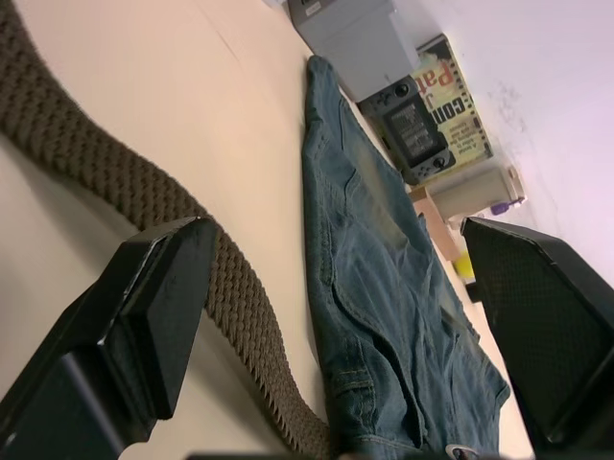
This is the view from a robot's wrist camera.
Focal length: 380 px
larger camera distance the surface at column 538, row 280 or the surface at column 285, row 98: surface at column 285, row 98
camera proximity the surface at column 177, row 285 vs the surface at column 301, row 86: surface at column 177, row 285
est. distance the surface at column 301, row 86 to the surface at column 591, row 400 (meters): 0.403
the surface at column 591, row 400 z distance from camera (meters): 0.060
